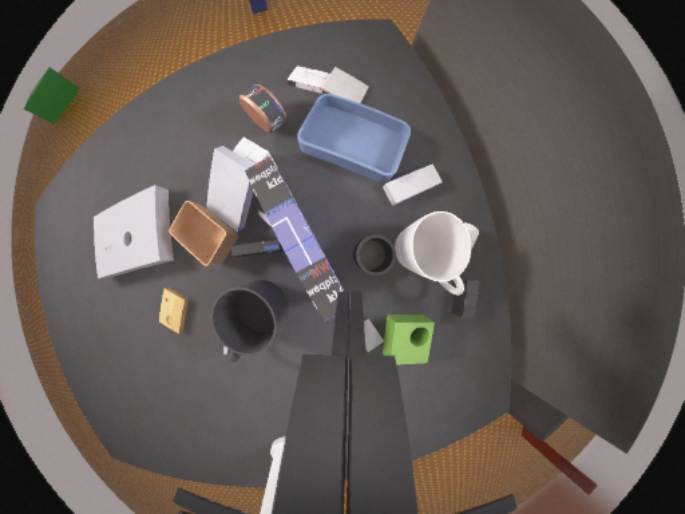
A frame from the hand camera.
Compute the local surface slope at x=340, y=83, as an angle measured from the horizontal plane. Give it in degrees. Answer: 20 deg
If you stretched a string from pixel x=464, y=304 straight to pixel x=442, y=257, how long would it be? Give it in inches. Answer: 3.4 inches
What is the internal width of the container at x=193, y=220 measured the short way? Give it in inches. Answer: 2.2 inches
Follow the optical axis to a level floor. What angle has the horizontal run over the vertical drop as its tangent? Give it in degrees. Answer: 4 deg
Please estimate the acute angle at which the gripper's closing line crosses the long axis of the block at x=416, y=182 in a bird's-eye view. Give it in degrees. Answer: 27 deg
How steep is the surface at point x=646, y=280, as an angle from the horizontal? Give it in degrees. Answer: 90 deg
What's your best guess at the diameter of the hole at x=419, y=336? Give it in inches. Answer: 1.2 inches
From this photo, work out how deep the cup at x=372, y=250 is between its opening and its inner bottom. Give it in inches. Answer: 1.7 inches
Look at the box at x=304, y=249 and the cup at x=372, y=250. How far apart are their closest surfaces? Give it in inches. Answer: 1.3 inches
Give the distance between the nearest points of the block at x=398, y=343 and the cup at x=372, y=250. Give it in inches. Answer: 2.9 inches
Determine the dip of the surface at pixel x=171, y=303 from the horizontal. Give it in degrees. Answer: 2 deg
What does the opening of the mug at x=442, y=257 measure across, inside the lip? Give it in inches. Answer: 3.3 inches
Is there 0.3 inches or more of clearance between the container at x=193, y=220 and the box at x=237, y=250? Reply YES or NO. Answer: YES
